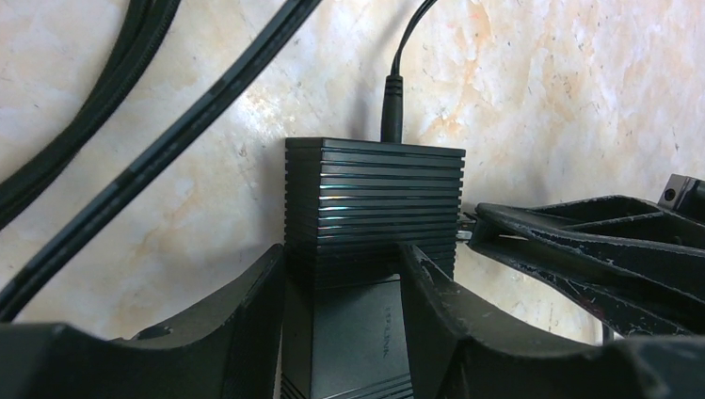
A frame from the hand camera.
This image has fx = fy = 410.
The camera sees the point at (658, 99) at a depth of 304 millimeters.
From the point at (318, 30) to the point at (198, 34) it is 45 millimeters.
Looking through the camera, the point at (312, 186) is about 132 millimeters away.
